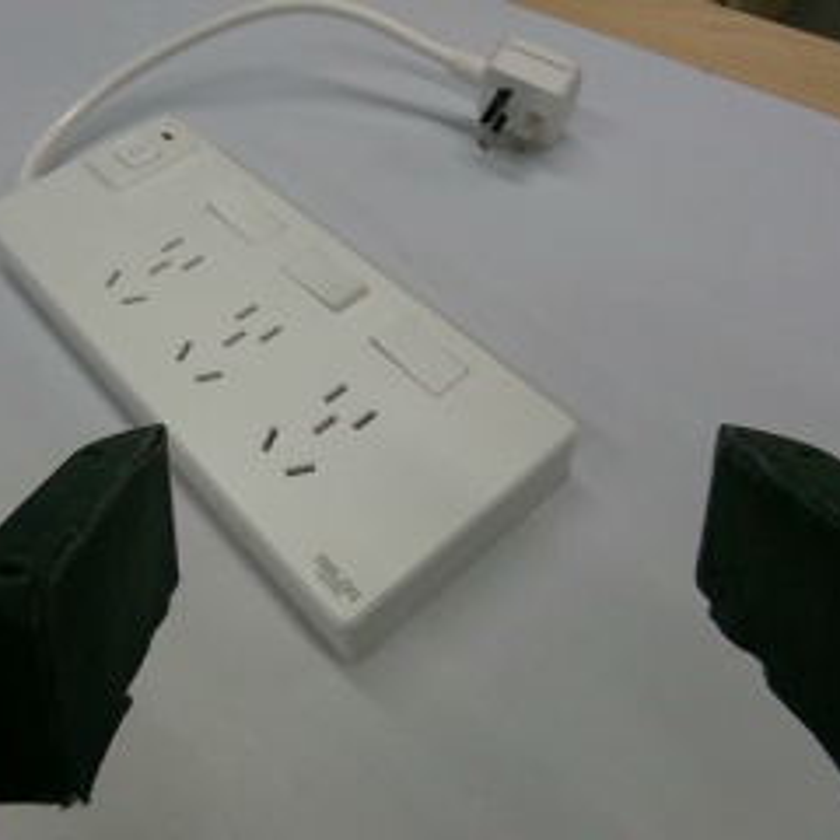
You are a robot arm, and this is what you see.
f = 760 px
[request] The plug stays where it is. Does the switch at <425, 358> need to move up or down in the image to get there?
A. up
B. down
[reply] A
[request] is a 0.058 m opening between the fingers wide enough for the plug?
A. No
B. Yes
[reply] B
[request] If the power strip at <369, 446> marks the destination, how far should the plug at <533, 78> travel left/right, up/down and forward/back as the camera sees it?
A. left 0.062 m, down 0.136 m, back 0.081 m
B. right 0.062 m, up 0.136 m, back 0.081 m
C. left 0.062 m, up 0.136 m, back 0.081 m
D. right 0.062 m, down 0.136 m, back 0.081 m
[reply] A
